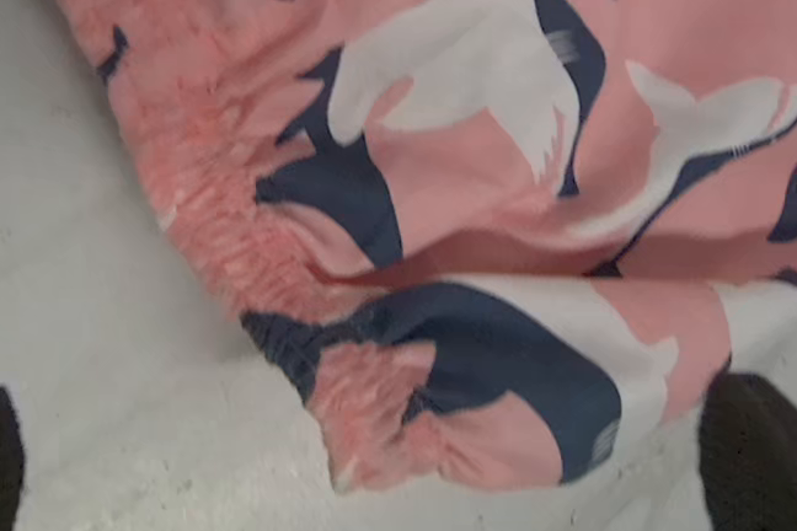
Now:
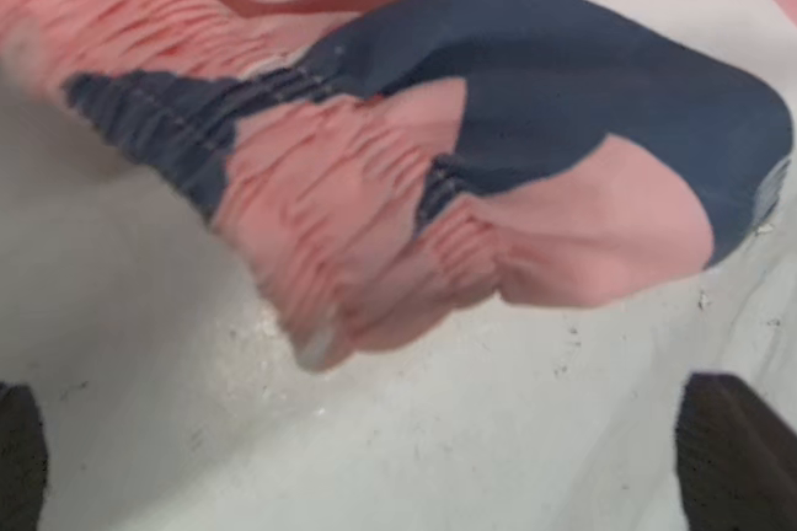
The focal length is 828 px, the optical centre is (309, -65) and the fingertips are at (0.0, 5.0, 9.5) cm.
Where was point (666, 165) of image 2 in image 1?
[538, 415]
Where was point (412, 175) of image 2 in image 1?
[403, 395]
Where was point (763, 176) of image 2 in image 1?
[598, 433]
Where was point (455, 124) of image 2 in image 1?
[428, 369]
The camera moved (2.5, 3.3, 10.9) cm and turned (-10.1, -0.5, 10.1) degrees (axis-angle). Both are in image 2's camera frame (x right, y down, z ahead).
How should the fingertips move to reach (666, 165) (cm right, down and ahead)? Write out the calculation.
In image 1: (538, 415)
Lens distortion: small, but non-square pixels can throw off triangulation
Depth by eye ~ 11.5 cm
Right of the camera ~ 5.0 cm
Down from the camera ~ 3.0 cm
Offset = (right, down, depth) - fingertips = (5.0, 3.0, 11.5) - (0.0, 5.0, 9.5) = (5.0, -2.0, 2.0) cm
Would the fingertips close on that exact spot? no
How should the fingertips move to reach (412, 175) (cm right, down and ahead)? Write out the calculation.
In image 1: (403, 395)
Lens distortion: small, but non-square pixels can throw off triangulation
Depth by eye ~ 10.3 cm
Right of the camera ~ 1.3 cm
Down from the camera ~ 2.8 cm
Offset = (right, down, depth) - fingertips = (1.3, 2.8, 10.3) - (0.0, 5.0, 9.5) = (1.3, -2.2, 0.8) cm
Would the fingertips close on that exact spot? no
